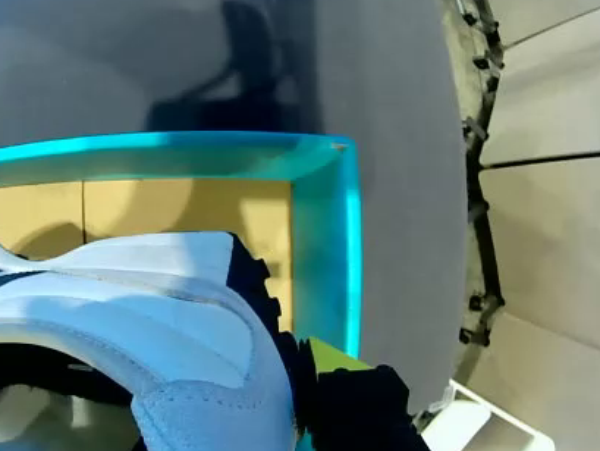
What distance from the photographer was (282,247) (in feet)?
0.996

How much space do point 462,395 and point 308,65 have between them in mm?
1279

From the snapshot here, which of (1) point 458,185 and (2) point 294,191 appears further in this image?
(1) point 458,185

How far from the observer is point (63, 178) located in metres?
0.222

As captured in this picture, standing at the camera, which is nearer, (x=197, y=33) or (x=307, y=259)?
(x=307, y=259)

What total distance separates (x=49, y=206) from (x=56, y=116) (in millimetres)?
98

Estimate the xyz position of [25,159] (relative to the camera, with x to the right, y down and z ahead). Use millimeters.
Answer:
(-166, -40, 130)

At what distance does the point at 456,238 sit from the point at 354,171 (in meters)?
0.265

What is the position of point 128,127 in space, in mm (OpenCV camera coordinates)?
(-170, -98, 265)

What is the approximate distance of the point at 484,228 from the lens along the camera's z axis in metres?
1.314

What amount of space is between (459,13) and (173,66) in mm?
1761

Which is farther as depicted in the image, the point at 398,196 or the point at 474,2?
the point at 474,2

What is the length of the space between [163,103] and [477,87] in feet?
5.209

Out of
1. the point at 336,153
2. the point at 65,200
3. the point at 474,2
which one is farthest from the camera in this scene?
the point at 474,2

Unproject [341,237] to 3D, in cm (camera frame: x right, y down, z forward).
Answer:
(2.4, 0.7, 18.3)

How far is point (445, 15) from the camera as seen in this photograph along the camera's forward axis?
124.1cm

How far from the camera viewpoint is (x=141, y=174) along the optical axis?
24.4cm

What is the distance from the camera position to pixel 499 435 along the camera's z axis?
90.2 centimetres

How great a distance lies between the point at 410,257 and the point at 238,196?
0.208 metres

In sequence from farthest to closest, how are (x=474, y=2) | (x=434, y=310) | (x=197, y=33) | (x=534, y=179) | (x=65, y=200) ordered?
(x=474, y=2), (x=534, y=179), (x=434, y=310), (x=197, y=33), (x=65, y=200)

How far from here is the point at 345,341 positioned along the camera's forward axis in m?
0.180

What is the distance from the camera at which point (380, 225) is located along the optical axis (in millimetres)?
337

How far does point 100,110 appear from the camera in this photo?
255mm
